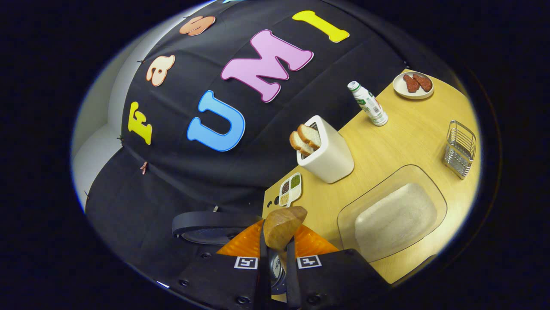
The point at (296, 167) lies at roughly 74.0 centimeters from the camera.
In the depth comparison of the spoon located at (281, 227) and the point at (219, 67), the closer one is the spoon located at (281, 227).
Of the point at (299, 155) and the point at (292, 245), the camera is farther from the point at (299, 155).
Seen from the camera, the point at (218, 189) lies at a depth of 85.8 centimeters.
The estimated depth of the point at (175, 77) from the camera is 46.1 centimeters.
